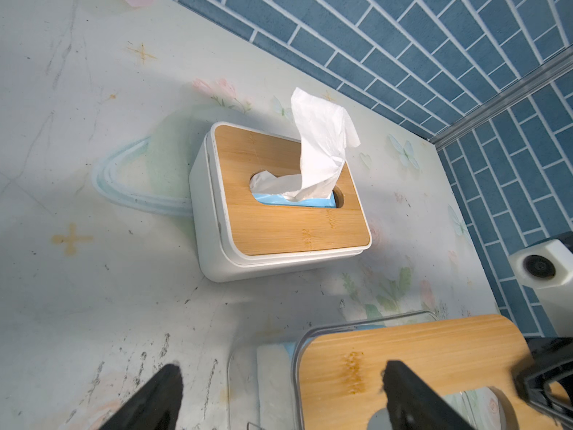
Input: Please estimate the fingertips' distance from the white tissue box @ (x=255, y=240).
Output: Roughly 0.108m.
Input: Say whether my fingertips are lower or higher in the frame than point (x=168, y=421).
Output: Higher.
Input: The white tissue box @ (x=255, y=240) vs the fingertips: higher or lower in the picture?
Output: Higher.
